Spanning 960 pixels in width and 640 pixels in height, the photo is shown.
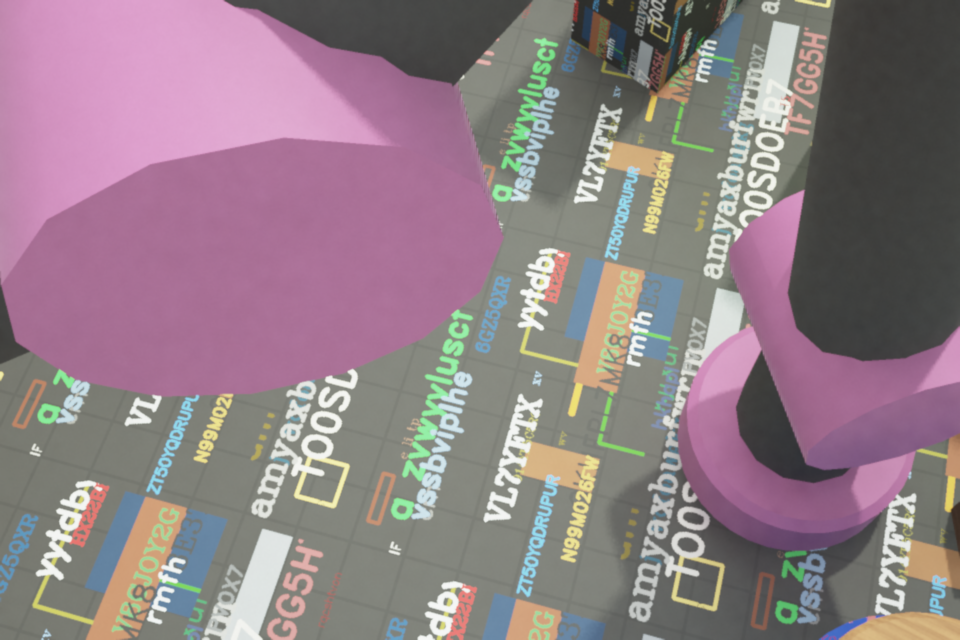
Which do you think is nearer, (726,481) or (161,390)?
(161,390)

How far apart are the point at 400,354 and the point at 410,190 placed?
380 millimetres

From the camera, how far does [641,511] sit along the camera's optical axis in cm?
50.2

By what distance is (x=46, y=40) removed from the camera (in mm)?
155

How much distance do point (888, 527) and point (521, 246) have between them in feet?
0.68

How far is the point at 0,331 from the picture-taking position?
0.628 feet

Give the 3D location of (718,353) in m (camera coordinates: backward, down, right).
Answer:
(-0.498, 0.014, 0.102)

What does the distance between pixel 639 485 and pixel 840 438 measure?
142mm

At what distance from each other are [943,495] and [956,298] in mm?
208

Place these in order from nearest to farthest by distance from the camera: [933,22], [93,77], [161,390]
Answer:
[93,77], [161,390], [933,22]

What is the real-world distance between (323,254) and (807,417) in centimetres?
25.2

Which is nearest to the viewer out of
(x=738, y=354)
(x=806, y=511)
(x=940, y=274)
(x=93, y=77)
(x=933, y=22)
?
(x=93, y=77)

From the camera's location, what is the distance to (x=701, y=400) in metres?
0.49

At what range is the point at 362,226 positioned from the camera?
16.3 centimetres

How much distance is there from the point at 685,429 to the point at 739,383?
0.03 metres

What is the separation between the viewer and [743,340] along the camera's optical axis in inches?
19.66

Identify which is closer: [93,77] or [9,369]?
[93,77]

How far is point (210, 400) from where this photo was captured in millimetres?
527

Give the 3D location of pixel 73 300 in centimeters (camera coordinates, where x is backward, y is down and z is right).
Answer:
(-16.2, -0.3, -5.6)

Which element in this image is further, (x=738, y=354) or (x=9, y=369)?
(x=9, y=369)

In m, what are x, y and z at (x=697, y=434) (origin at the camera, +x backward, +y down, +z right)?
(-0.482, 0.047, 0.090)

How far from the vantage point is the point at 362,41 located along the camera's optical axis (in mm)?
152

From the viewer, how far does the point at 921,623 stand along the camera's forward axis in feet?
1.10
